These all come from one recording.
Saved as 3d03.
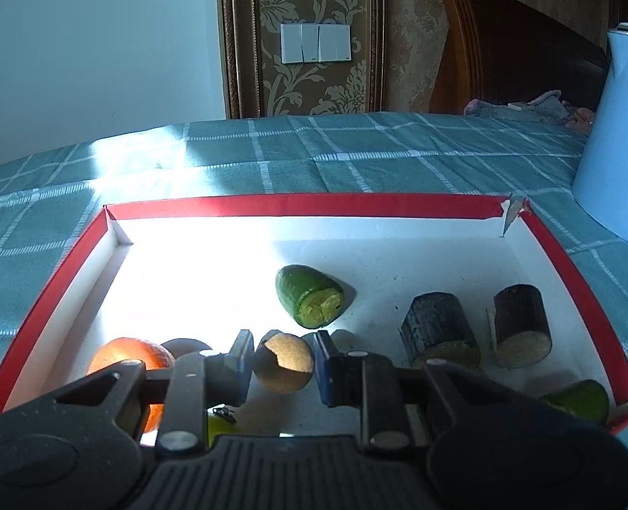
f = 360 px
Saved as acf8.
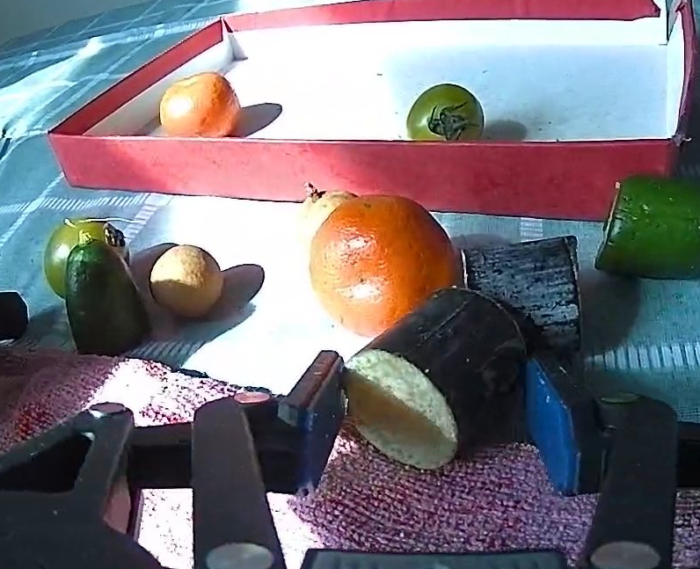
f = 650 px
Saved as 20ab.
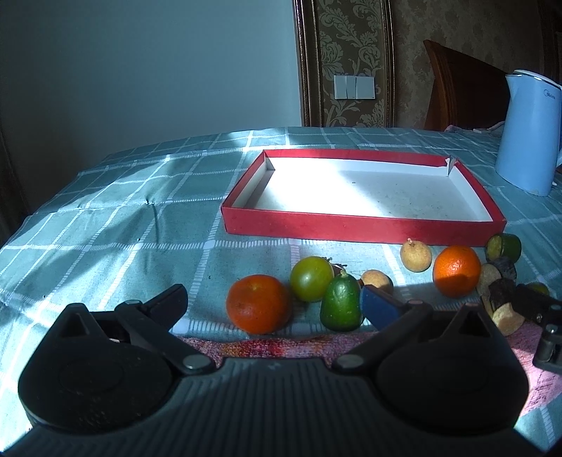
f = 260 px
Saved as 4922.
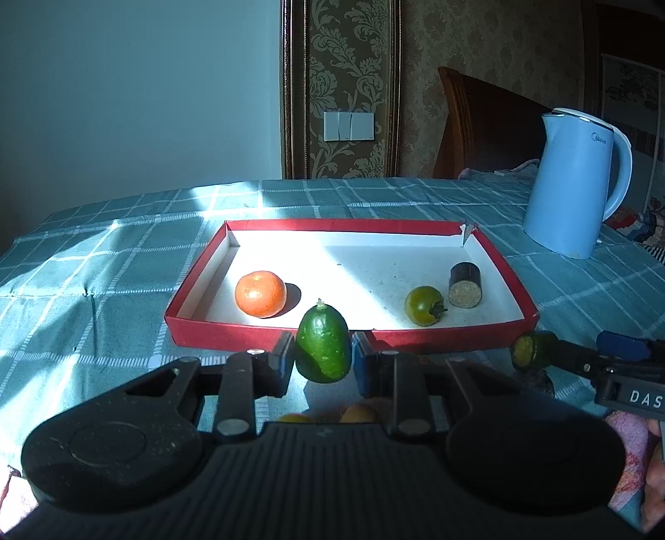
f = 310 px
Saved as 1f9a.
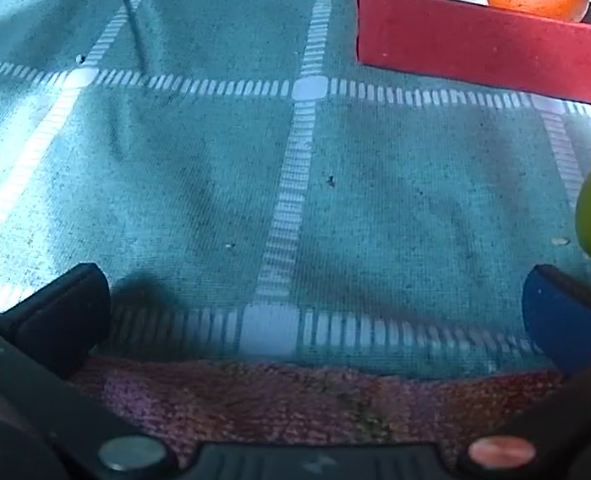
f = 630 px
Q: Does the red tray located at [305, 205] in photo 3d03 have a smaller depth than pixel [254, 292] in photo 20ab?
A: no
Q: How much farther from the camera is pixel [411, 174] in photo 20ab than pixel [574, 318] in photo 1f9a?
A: 253mm
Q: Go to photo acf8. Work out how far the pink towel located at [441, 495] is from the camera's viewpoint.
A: roughly 146mm
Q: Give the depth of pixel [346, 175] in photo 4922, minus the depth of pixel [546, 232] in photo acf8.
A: 711mm
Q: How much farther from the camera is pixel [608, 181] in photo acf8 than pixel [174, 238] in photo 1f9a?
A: 39mm
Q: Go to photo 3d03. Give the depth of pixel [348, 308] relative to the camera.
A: roughly 206mm
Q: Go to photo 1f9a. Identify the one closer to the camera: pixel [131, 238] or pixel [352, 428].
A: pixel [352, 428]
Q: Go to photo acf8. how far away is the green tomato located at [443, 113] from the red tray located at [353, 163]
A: roughly 44mm
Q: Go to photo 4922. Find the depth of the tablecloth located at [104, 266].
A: roughly 337mm
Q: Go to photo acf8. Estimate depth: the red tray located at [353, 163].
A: roughly 248mm
